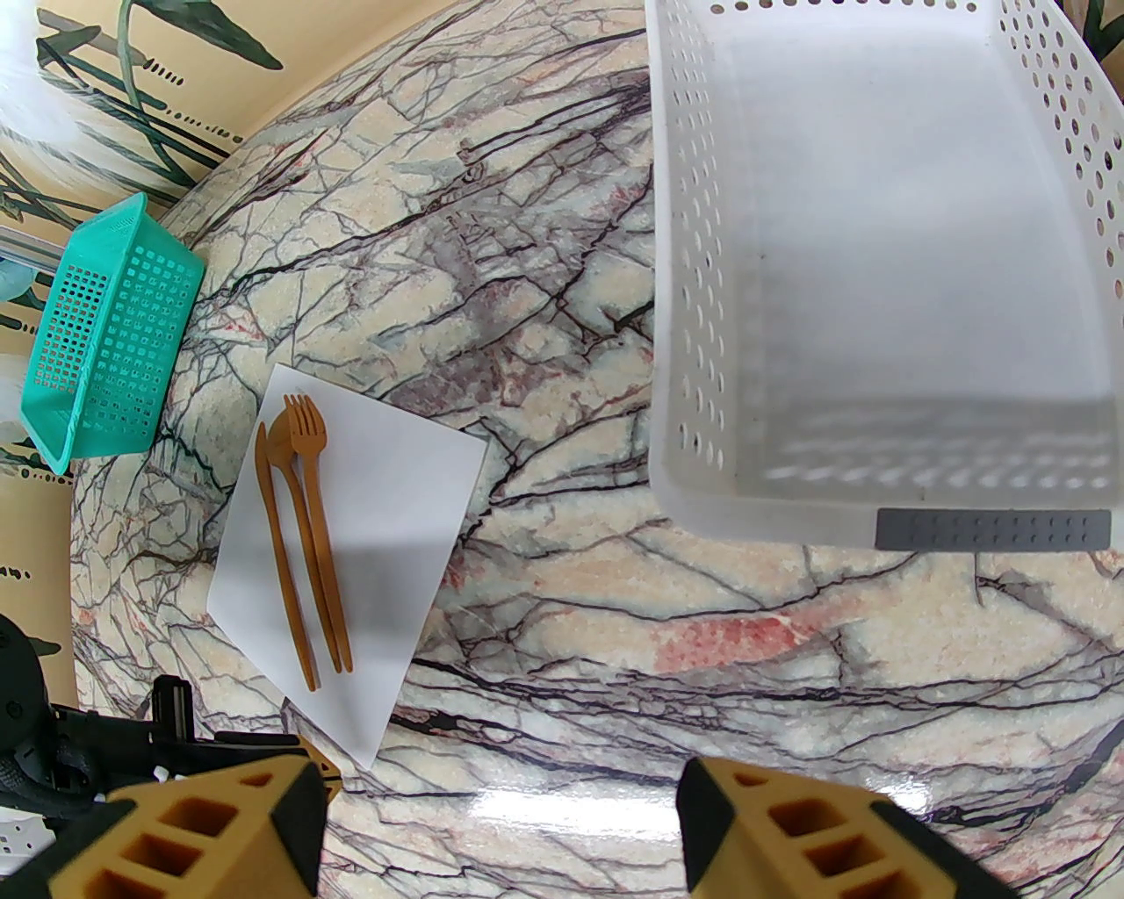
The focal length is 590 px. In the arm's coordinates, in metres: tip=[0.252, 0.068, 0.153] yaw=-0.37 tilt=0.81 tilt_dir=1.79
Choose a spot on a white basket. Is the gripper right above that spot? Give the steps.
White basket: pixel (891, 189)
Where the gripper would land: (706, 629)
Error right in the image ≈ 0.108 m
Error up in the image ≈ 0.183 m
Image right, in the arm's axes = (cos(yaw), sin(yaw)) = (cos(-0.37), sin(-0.37)) = (0.932, -0.362)
Image up, in the arm's axes = (-sin(yaw), cos(yaw)) = (0.362, 0.932)
Move = error right * image right + error up * image up = 0.108 * (0.932, -0.362) + 0.183 * (0.362, 0.932) = (0.167, 0.131) m
Target = tip + move = (0.252, 0.068) + (0.167, 0.131) = (0.419, 0.199) m
Distance to move = sqrt(0.167^2 + 0.131^2) = 0.212 m
Lined up (within 0.02 m)? 0.212 >= 0.02, so no
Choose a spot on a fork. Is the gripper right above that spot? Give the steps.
Fork: pixel (306, 422)
Where the gripper would land: (706, 629)
Error right in the image ≈ -0.230 m
Error up in the image ≈ 0.112 m
Image right, in the arm's axes = (cos(yaw), sin(yaw)) = (cos(-0.37), sin(-0.37)) = (0.932, -0.362)
Image up, in the arm's axes = (-sin(yaw), cos(yaw)) = (0.362, 0.932)
Move = error right * image right + error up * image up = -0.230 * (0.932, -0.362) + 0.112 * (0.362, 0.932) = (-0.174, 0.188) m
Target = tip + move = (0.252, 0.068) + (-0.174, 0.188) = (0.078, 0.256) m
Distance to move = sqrt((-0.174)^2 + 0.188^2) = 0.256 m
Lined up (within 0.02 m)? 0.256 >= 0.02, so no
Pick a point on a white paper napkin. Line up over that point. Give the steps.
White paper napkin: pixel (399, 472)
Where the gripper would land: (706, 629)
Error right in the image ≈ -0.162 m
Error up in the image ≈ 0.078 m
Image right, in the arm's axes = (cos(yaw), sin(yaw)) = (cos(-0.37), sin(-0.37)) = (0.932, -0.362)
Image up, in the arm's axes = (-sin(yaw), cos(yaw)) = (0.362, 0.932)
Move = error right * image right + error up * image up = -0.162 * (0.932, -0.362) + 0.078 * (0.362, 0.932) = (-0.123, 0.131) m
Target = tip + move = (0.252, 0.068) + (-0.123, 0.131) = (0.129, 0.199) m
Distance to move = sqrt((-0.123)^2 + 0.131^2) = 0.180 m
Already lined up (within 0.02 m)? 0.180 >= 0.02, so no
